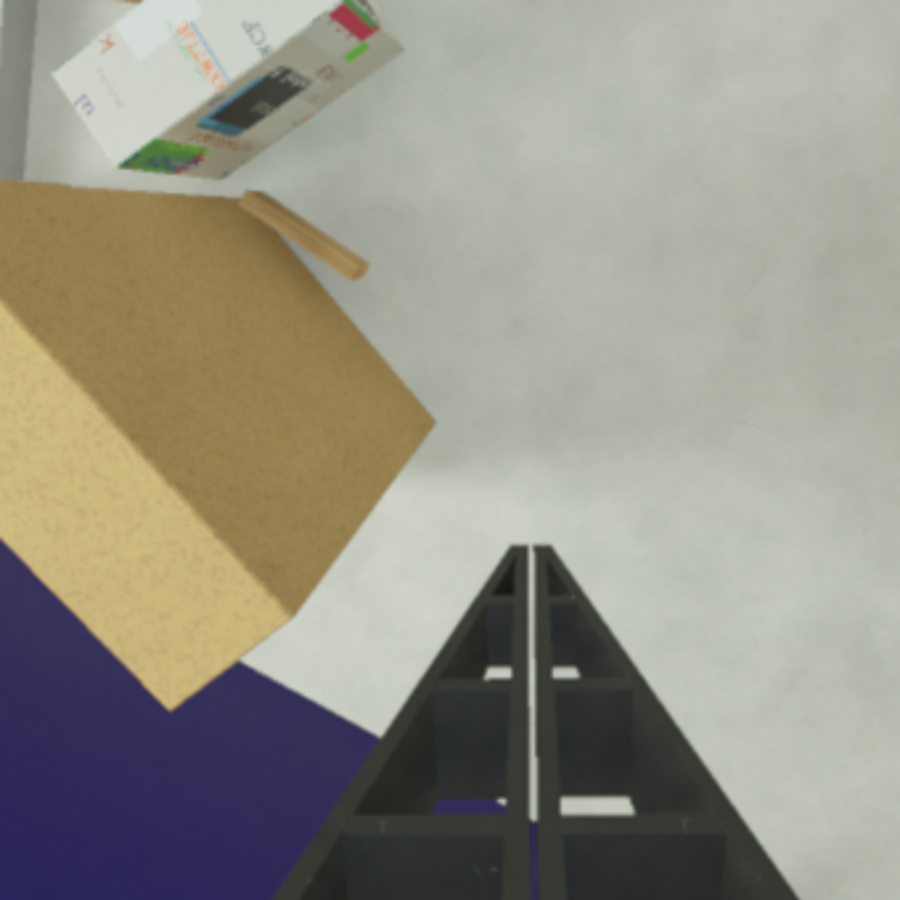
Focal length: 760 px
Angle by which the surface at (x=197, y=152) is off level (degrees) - 90 deg
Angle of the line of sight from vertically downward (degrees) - 20 deg
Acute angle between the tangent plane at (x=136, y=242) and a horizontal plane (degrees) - 90 deg
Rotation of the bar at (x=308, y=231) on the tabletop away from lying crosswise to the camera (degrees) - 33 deg
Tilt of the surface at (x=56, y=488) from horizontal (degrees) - 0 deg
